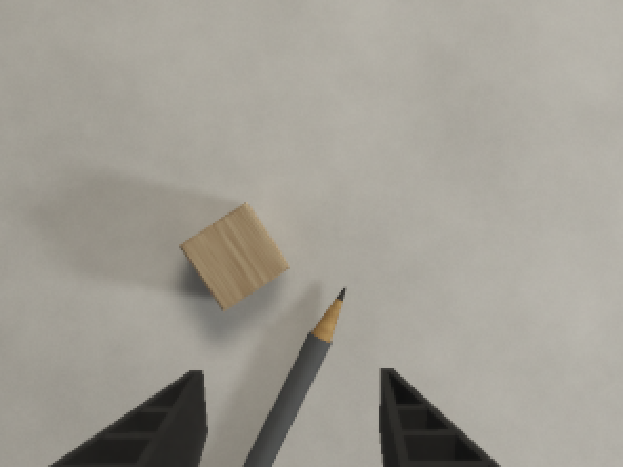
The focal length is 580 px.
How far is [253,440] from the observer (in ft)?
0.75

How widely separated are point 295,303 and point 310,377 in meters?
0.03

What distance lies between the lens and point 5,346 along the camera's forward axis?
0.22m

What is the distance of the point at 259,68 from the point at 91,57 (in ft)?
0.21

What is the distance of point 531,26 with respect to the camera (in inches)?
9.18

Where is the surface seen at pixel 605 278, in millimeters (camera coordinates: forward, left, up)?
(237, -122, -19)

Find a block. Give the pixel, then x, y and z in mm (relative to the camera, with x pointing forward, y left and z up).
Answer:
[234, 255], at (200, 26, -8)

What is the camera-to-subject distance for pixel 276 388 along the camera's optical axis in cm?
23.0

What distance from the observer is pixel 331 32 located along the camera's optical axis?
229 mm

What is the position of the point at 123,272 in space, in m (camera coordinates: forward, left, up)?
(0.225, 0.071, -0.015)

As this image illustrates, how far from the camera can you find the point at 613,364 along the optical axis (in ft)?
0.78

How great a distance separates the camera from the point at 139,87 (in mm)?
225

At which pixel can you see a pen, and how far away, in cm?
(274, 432), 22.0 cm

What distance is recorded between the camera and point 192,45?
226 mm
